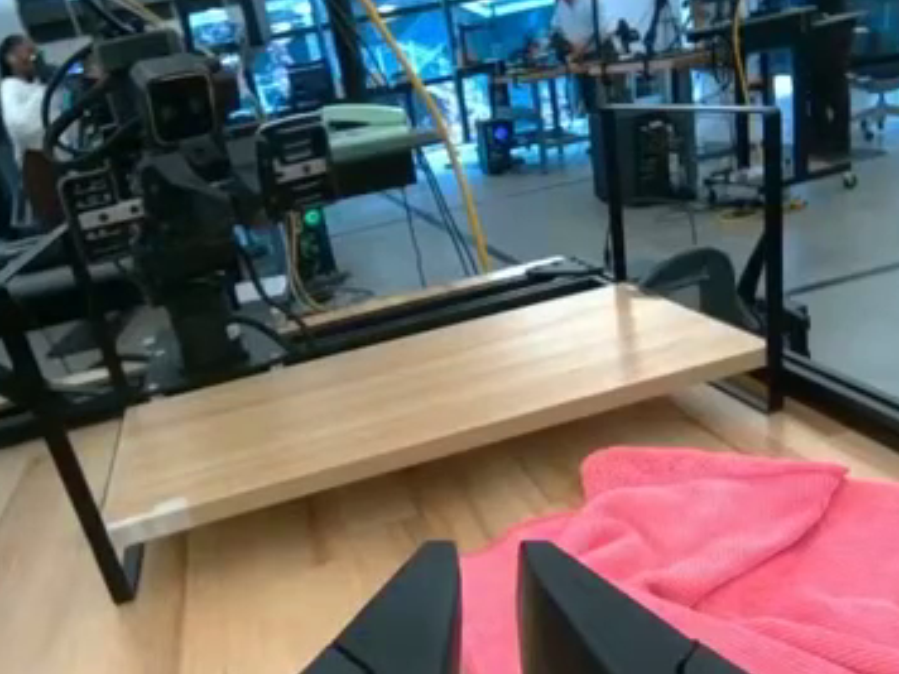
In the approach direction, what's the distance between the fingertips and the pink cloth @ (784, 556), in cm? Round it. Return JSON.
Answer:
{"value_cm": 22}
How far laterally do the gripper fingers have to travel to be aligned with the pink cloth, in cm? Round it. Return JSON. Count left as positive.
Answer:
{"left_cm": -15}
